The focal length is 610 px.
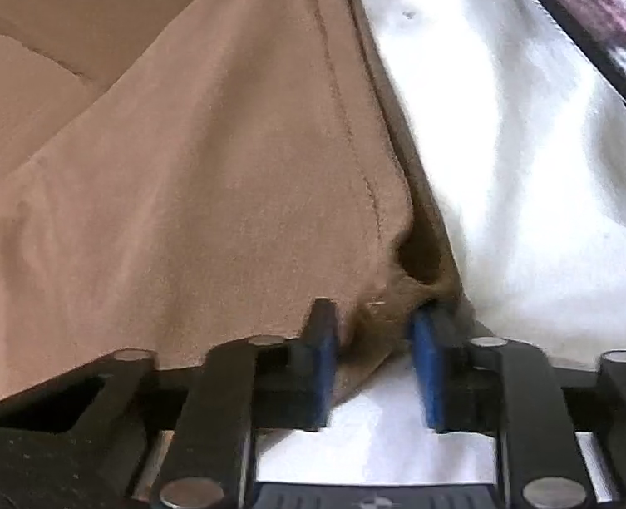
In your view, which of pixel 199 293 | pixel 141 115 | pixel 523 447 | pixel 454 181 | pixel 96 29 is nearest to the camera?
pixel 523 447

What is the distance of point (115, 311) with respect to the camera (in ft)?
0.753

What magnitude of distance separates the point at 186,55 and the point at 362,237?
13.5cm

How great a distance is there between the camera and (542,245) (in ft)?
0.478

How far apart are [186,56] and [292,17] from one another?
0.190 ft

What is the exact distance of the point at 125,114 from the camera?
10.98 inches

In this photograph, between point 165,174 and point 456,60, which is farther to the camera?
point 165,174

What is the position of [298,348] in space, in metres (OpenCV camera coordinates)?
(-0.003, 0.016, 0.105)

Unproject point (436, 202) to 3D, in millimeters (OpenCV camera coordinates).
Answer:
(34, -14, 170)

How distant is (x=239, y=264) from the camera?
202 millimetres

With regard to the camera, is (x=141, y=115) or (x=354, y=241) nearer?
(x=354, y=241)

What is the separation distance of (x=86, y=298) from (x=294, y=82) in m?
0.123

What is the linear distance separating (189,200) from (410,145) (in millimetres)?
87

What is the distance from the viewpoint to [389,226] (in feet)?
0.546

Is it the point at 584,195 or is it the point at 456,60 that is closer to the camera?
the point at 584,195

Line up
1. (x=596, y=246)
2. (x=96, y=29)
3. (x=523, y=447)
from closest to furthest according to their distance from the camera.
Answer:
1. (x=523, y=447)
2. (x=596, y=246)
3. (x=96, y=29)

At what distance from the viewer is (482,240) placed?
0.515ft

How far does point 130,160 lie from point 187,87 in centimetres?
4.1

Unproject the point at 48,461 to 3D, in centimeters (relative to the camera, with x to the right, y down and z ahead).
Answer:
(-3.0, 2.4, 6.3)

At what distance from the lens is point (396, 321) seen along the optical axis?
148 mm

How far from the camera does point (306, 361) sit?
10.3 centimetres

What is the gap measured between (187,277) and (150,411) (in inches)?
5.01

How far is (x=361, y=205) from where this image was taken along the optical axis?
17.9 centimetres
